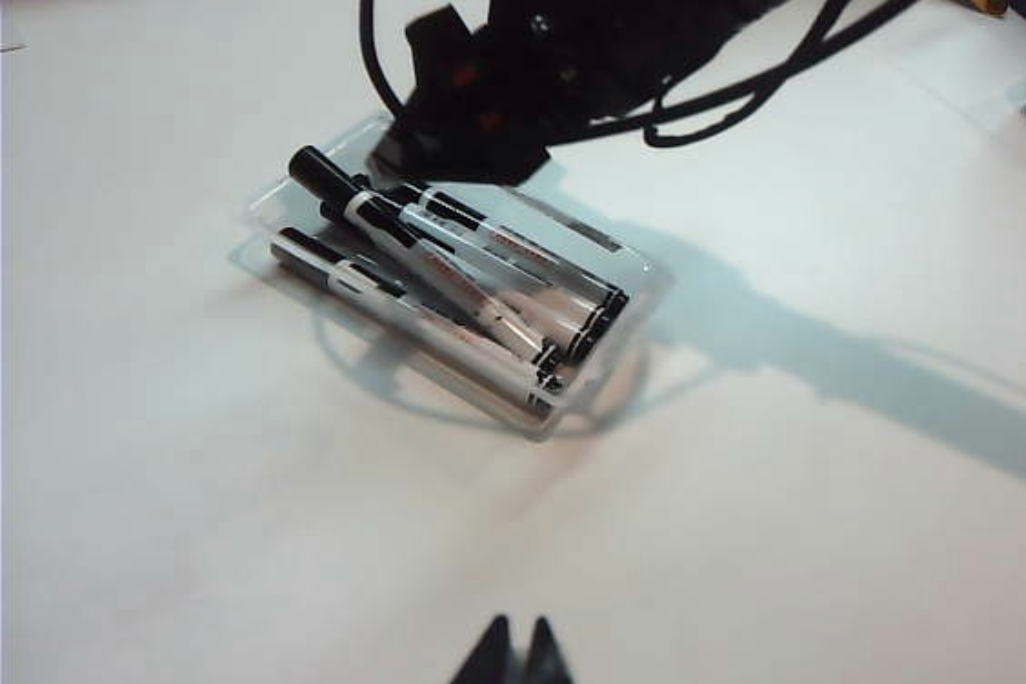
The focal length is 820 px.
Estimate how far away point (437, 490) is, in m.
0.317
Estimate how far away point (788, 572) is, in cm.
32.5
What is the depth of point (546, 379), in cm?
34.9
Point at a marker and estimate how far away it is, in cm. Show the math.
Pixel: (350, 277)
Edge pixels: (290, 246), (537, 388)
Size in the image = sqrt((537 - 290)^2 + (388 - 246)^2) = 285 px
Real size ≈ 12.4 cm
Depth = focal length * real size / size in the image = 820 * 12.4 / 285 = 35.7 cm
